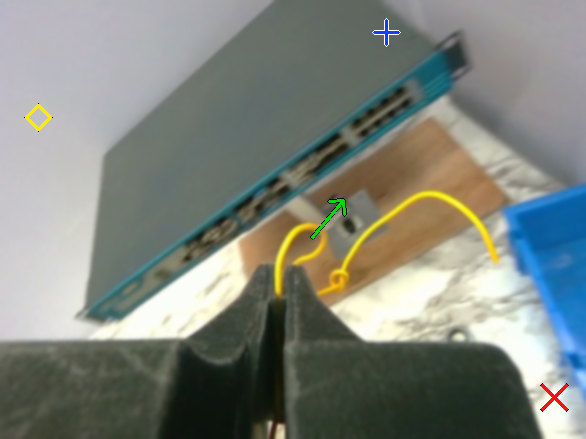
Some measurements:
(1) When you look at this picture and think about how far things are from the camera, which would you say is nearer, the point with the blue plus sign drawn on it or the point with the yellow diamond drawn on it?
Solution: the point with the blue plus sign drawn on it
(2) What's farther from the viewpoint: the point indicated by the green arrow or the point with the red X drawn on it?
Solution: the point indicated by the green arrow
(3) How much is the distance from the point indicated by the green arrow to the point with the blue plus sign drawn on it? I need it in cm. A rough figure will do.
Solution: 29 cm
